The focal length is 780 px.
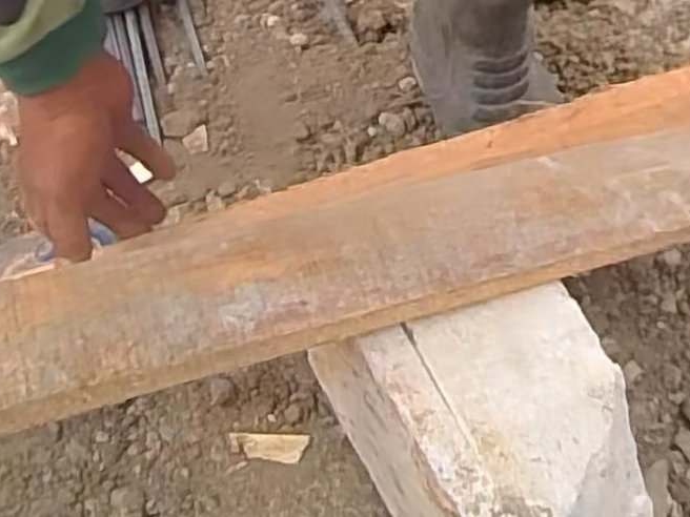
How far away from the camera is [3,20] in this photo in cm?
39.9

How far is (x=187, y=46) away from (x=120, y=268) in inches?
21.11

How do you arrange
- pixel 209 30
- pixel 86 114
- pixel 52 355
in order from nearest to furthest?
pixel 52 355 < pixel 86 114 < pixel 209 30

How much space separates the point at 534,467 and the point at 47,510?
36.9 cm

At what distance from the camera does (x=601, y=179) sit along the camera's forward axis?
361mm

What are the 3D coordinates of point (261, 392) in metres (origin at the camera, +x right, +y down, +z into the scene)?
(-0.060, 0.097, 0.564)

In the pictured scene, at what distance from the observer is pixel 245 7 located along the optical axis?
0.812 meters

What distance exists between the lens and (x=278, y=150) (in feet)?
2.237

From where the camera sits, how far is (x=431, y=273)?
0.329m

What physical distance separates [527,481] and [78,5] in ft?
1.091

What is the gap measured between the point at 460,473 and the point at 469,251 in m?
0.094

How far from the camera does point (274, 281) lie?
0.321 meters

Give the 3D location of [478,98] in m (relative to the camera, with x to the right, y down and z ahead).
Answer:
(0.094, -0.113, 0.551)

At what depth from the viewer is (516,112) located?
55.4cm

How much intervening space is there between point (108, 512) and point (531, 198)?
37.3 cm

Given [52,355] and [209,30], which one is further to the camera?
[209,30]

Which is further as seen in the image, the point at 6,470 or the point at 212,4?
the point at 212,4

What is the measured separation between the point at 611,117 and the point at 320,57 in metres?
0.324

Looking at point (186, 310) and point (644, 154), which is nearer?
point (186, 310)

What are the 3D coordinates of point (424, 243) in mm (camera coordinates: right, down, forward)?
(34, -7, 336)

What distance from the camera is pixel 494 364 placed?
1.157 feet

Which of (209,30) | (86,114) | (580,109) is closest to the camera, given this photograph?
(86,114)

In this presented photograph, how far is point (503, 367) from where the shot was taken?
0.352 metres
